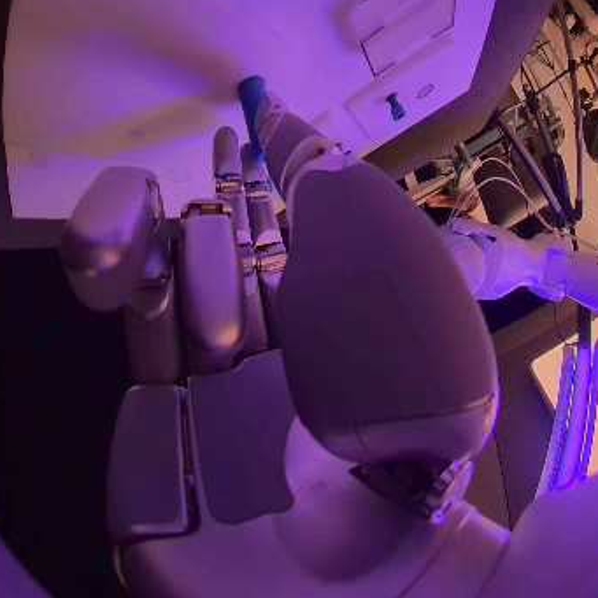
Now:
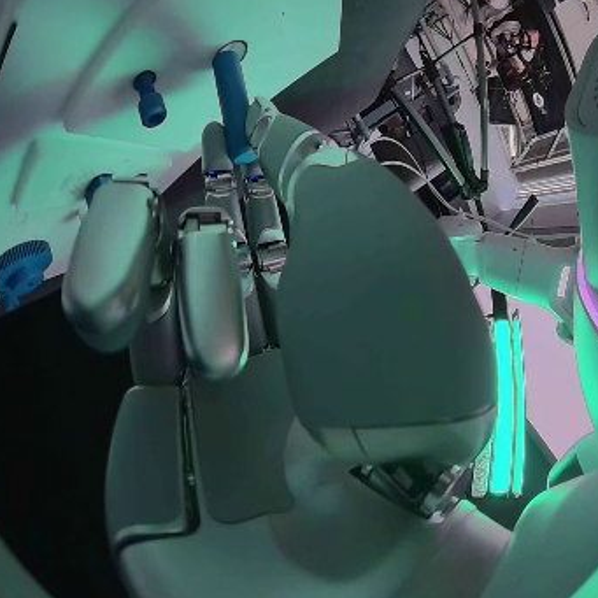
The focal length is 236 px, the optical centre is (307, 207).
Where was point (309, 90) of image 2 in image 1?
[444, 115]
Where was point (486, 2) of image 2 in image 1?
[585, 28]
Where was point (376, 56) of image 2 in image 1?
[490, 93]
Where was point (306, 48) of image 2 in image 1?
[452, 88]
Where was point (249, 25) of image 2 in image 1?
[435, 76]
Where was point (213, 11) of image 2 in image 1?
[426, 69]
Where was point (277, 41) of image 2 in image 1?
[442, 84]
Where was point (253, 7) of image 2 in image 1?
[439, 68]
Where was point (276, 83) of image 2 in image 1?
[431, 108]
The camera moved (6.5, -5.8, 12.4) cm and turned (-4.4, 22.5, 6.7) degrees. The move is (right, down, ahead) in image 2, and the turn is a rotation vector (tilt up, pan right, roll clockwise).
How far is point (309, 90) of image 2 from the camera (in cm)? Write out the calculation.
Same point in image 1: (444, 115)
Lens distortion: too large to triangulate
Depth by eye ≈ 27.9 cm
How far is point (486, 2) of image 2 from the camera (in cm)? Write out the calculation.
Same point in image 1: (585, 28)
Lens distortion: too large to triangulate
Depth by eye ≈ 133.3 cm
